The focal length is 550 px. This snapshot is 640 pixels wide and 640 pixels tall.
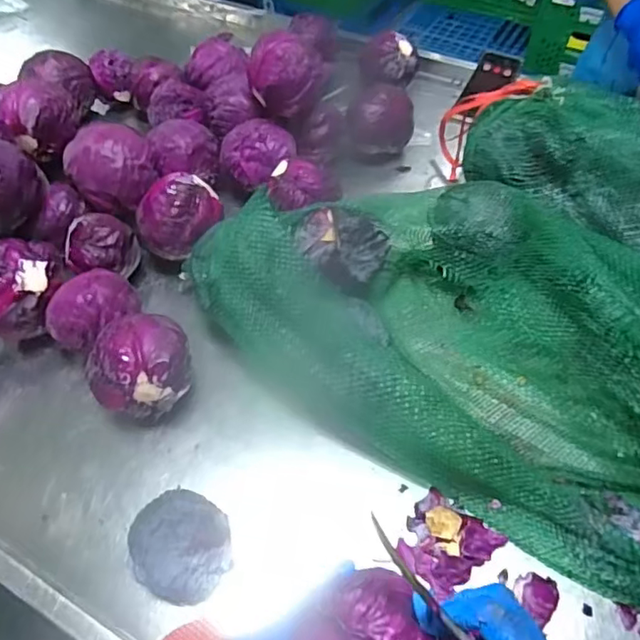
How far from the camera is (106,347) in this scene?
0.60m

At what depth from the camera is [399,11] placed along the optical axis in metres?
2.26

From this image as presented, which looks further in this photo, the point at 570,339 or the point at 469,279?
the point at 469,279

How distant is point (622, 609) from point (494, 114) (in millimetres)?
626

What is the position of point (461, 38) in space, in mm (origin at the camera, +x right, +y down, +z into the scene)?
(562, -1126, 2226)

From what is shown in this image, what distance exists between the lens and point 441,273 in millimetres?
734

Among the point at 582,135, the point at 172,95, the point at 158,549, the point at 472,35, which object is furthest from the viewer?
the point at 472,35

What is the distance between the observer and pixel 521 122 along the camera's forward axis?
73.9 centimetres

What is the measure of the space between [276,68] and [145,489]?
60.1 cm

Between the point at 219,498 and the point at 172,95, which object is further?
the point at 172,95

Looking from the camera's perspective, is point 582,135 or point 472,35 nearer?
point 582,135

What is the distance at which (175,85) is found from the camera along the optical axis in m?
0.89

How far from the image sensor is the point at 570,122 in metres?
0.69

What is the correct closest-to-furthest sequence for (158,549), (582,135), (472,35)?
(158,549)
(582,135)
(472,35)

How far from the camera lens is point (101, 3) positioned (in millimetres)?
1235

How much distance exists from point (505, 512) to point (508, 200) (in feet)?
1.22

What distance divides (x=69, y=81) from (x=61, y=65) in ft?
0.11

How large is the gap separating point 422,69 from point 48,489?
2.991 feet

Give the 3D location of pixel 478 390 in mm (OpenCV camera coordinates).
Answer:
(194, 86, 687)

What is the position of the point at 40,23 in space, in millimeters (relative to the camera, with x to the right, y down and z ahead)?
(-634, -673, 1231)

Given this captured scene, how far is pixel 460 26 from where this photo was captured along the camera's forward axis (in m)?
2.22

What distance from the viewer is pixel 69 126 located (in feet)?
2.63

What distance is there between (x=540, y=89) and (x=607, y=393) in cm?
41.6
